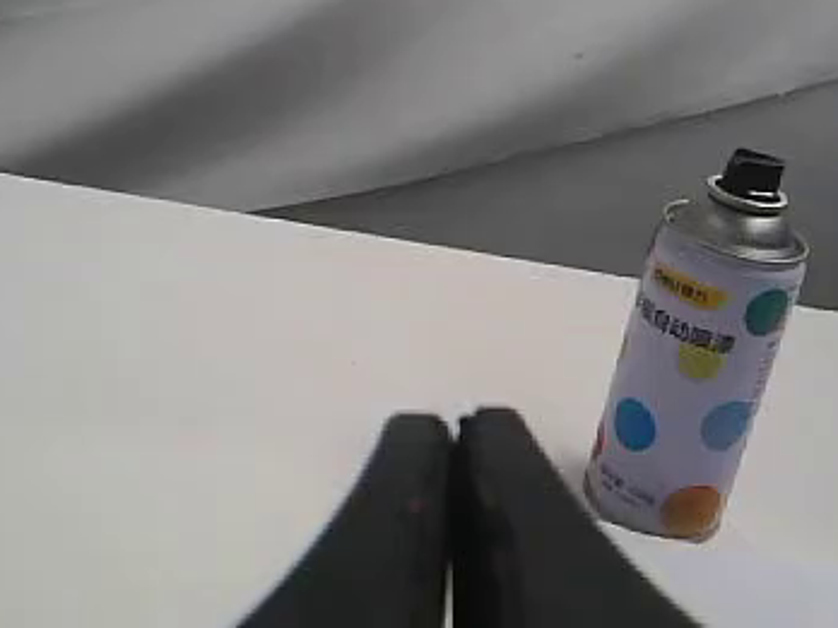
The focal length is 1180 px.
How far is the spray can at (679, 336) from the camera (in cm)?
45.9
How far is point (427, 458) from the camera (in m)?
0.114
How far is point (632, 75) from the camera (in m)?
0.952
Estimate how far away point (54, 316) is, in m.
0.569
